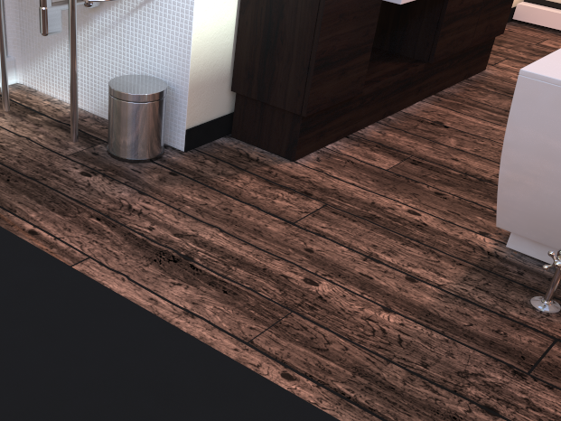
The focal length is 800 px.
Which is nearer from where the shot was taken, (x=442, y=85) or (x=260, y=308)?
(x=260, y=308)

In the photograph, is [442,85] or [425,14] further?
[442,85]

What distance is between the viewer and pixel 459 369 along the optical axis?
2.14 meters

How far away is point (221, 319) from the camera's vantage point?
2.20 m

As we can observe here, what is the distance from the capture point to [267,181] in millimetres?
2984

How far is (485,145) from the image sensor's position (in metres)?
3.52

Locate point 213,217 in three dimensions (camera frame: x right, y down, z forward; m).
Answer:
(-0.23, 0.02, 2.69)

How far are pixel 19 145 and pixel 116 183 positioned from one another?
49cm

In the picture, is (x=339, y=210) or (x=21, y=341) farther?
(x=339, y=210)

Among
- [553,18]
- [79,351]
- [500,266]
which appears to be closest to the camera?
[79,351]

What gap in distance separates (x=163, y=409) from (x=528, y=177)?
6.25 feet

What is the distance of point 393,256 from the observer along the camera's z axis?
261 cm

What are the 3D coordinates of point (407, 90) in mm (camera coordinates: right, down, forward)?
(582, -549, 3762)

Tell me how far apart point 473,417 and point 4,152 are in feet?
6.35

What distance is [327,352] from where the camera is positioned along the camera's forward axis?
2127mm

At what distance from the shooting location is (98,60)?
3.23 meters

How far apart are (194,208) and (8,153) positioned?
788 mm

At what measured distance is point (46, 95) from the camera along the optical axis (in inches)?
138

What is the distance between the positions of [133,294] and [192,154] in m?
0.99

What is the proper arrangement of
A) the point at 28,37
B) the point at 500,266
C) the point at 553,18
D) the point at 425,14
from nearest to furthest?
1. the point at 500,266
2. the point at 28,37
3. the point at 425,14
4. the point at 553,18

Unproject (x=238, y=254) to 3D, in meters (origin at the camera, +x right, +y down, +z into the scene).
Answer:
(-0.13, 0.14, 2.50)

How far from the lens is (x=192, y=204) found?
109 inches

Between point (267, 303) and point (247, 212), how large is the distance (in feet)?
1.74
